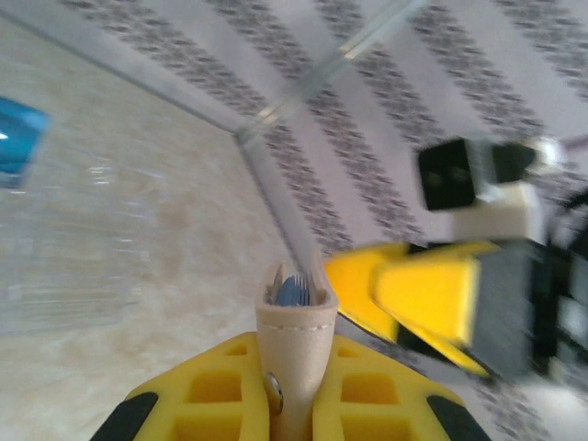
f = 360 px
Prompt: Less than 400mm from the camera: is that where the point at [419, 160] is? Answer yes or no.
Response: yes

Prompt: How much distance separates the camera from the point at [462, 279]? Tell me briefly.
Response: About 135mm.

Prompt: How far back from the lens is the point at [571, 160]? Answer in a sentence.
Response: Its depth is about 569mm.

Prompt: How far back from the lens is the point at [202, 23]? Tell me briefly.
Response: 600mm, roughly.

